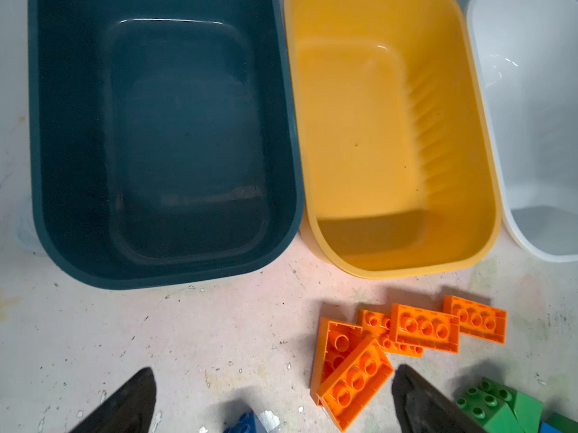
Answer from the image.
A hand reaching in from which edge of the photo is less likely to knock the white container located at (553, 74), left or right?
left
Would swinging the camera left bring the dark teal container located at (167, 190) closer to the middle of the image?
yes
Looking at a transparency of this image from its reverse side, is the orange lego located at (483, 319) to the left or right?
left
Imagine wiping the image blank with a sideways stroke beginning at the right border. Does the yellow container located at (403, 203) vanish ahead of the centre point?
yes
